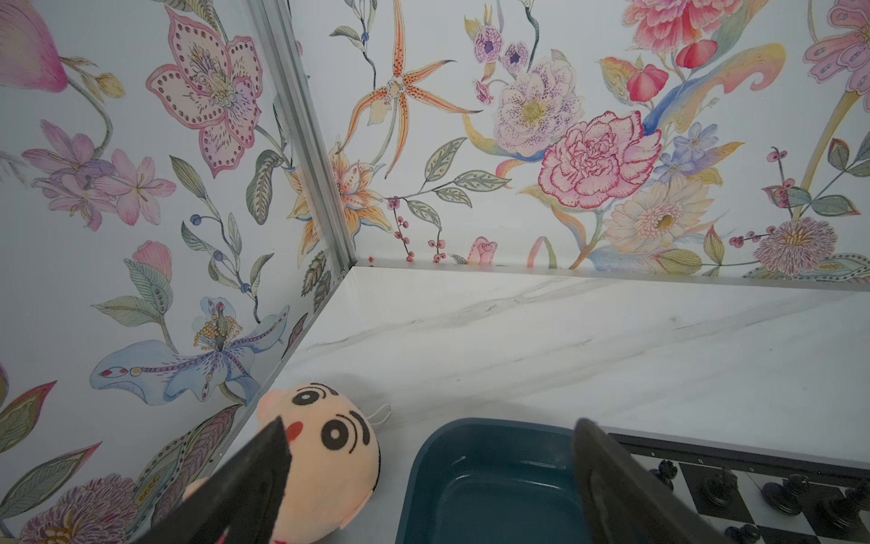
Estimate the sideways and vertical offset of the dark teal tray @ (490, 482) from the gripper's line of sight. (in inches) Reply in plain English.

That's 2.2 inches right and 7.9 inches down.

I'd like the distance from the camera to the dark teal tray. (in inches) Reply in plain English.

Its depth is about 10.8 inches.

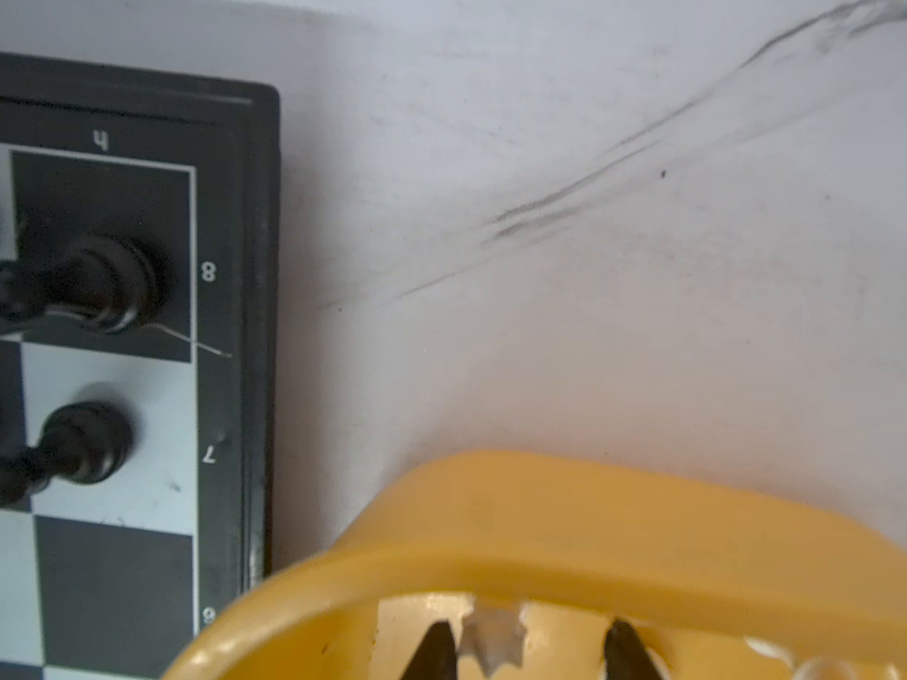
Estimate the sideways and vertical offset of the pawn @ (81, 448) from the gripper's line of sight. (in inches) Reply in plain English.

That's 3.3 inches left and 1.0 inches up.

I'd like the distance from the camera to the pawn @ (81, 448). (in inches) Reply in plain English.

Its depth is about 4.1 inches.

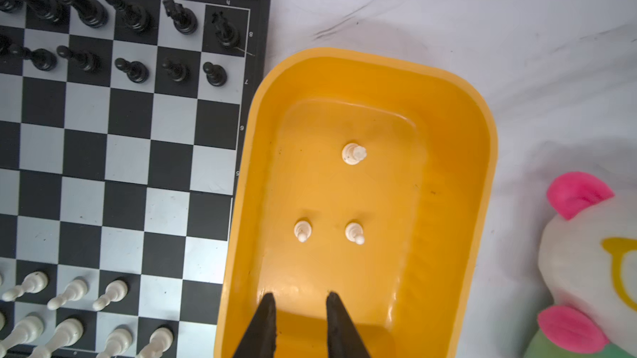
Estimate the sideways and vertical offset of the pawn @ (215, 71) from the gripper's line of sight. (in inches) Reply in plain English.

That's 2.4 inches left and 2.7 inches up.

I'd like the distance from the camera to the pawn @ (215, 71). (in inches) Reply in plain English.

Its depth is about 7.1 inches.

